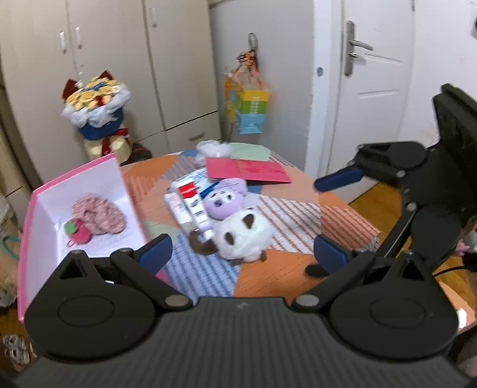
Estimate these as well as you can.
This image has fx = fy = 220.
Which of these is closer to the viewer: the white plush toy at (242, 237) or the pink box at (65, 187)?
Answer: It looks like the white plush toy is nearer.
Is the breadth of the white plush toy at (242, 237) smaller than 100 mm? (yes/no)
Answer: yes
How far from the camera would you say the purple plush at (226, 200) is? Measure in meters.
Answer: Approximately 0.389 m.
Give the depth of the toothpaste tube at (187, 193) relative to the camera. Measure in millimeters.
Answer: I'd say 405 mm.
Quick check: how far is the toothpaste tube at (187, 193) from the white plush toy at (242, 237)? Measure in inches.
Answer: The distance is about 6.3 in.
